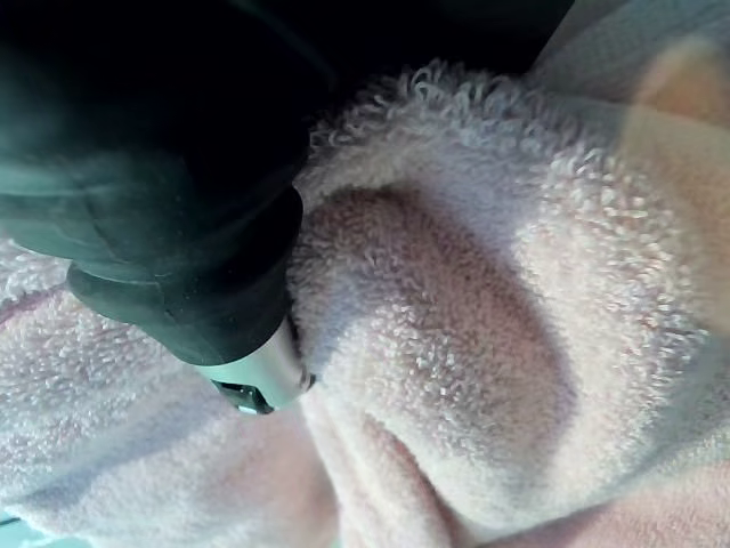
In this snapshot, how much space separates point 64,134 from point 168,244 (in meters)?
0.02

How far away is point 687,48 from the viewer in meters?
0.08

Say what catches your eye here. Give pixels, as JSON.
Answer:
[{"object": "pink terry", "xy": [456, 320]}]

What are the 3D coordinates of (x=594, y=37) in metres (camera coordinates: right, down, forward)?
(0.059, -0.061, 0.082)

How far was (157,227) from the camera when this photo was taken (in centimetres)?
6.1

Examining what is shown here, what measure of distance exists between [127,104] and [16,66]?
12 mm

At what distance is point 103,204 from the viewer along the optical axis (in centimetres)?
5.5

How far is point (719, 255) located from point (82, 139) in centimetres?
12.5

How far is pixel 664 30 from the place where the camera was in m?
0.08

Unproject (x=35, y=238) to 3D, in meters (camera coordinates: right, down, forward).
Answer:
(-0.057, -0.009, 0.061)

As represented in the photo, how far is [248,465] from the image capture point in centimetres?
13.6

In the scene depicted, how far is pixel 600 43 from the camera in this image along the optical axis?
8.3cm

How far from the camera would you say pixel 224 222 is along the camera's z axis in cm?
6.5

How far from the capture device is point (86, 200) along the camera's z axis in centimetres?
5.4
